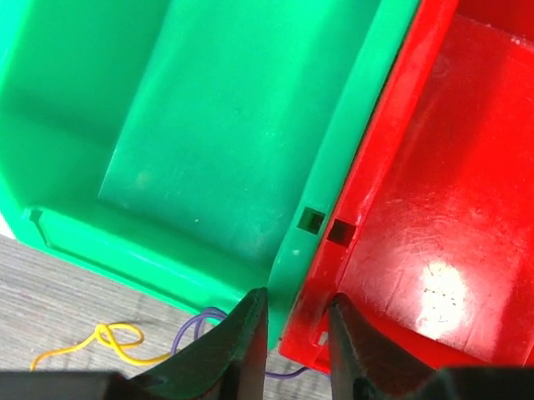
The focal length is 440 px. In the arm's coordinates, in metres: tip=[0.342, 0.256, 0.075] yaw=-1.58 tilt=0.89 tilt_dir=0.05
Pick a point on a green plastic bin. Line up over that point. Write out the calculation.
Green plastic bin: at (163, 118)
Where the gripper would land: (296, 300)
Error right in the picture: about -0.068 m
Error up in the picture: about 0.080 m
Picture right, in the arm's axes = (cos(yaw), sin(yaw)) = (cos(-1.58), sin(-1.58)) = (-0.009, -1.000)
Picture up, in the arm's axes = (-sin(yaw), cos(yaw)) = (1.000, -0.009)
Move = error right * picture right + error up * picture up = -0.068 * (-0.009, -1.000) + 0.080 * (1.000, -0.009) = (0.081, 0.067) m
Goal = tip + move = (0.342, 0.256) + (0.081, 0.067) = (0.423, 0.323) m
Distance to move = sqrt(0.081^2 + 0.067^2) = 0.105 m
Lined up already (within 0.02 m)? 0.105 >= 0.02, so no
